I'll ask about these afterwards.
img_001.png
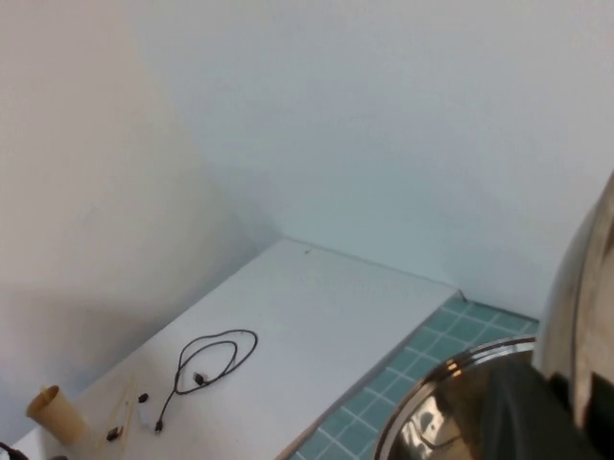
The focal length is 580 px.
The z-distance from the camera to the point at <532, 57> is 19.3 inches.
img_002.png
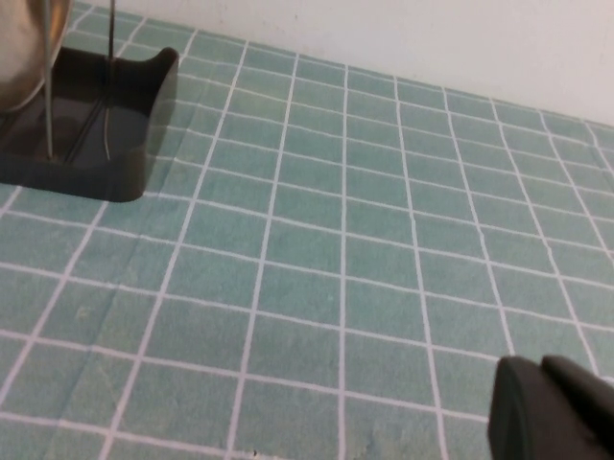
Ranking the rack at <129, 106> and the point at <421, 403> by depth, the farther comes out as the rack at <129, 106>.
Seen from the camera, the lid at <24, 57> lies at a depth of 14.9 inches.
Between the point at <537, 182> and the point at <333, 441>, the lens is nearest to the point at <333, 441>.
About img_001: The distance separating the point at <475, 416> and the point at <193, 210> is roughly 41.5 inches.
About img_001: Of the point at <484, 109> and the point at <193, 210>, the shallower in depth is the point at <484, 109>.
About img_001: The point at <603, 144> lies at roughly 19.1 inches from the camera.
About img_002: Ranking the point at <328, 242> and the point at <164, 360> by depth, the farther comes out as the point at <328, 242>.
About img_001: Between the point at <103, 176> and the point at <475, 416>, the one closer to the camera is the point at <475, 416>.
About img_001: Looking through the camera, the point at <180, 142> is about 54.8 inches away.
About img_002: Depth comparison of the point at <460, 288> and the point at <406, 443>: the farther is the point at <460, 288>.
